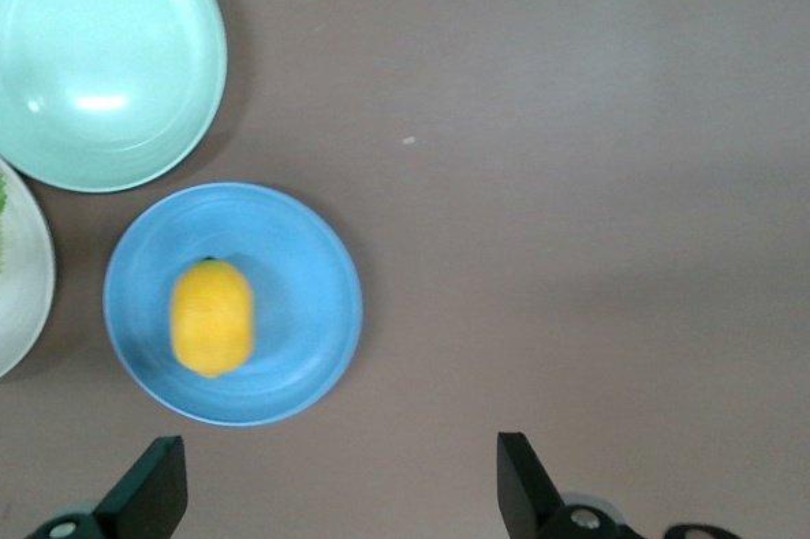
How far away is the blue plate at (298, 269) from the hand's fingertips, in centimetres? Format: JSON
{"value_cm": 26.5}
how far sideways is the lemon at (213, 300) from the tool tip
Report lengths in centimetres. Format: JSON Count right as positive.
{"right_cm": -10.2}
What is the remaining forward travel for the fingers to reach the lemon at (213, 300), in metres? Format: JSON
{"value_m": 0.212}
